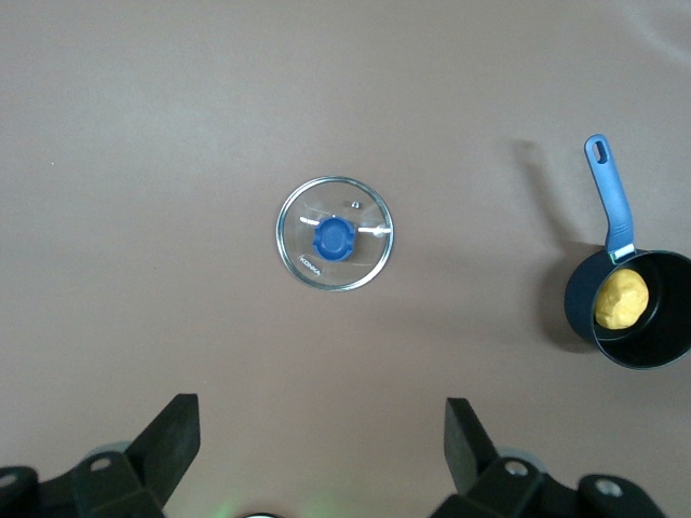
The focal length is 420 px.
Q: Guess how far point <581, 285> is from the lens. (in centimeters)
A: around 60.8 cm
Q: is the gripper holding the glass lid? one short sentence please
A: no, the lid is lying on the surface away from the gripper.
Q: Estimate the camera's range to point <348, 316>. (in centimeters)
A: around 65.3 cm
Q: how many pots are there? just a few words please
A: just one pot
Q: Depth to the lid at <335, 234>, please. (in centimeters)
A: around 57.3 cm
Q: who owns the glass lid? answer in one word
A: unknown
